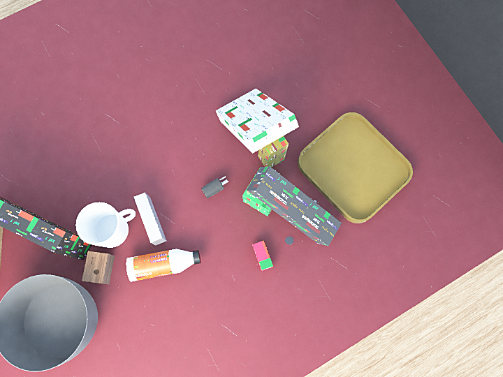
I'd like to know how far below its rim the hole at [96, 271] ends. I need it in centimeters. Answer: 0.7 cm
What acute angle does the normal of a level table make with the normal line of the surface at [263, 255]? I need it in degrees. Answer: 0 degrees
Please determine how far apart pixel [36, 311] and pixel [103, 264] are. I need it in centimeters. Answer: 18.8 cm
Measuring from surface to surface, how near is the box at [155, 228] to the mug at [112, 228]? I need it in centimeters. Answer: 0.9 cm
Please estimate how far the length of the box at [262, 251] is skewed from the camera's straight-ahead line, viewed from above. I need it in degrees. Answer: 22 degrees
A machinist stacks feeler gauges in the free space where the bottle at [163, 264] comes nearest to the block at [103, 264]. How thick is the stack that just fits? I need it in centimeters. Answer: 3.8 cm
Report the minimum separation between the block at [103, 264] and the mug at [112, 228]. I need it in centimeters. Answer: 1.4 cm
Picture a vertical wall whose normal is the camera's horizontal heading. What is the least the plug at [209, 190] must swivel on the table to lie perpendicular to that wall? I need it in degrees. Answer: 55 degrees
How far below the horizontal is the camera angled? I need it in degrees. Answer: 76 degrees
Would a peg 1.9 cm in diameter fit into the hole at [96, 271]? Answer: no
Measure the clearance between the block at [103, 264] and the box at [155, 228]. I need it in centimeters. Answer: 9.3 cm
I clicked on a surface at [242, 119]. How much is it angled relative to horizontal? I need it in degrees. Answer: 44 degrees
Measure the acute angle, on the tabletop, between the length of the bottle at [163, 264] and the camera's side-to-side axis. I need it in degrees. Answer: 11 degrees
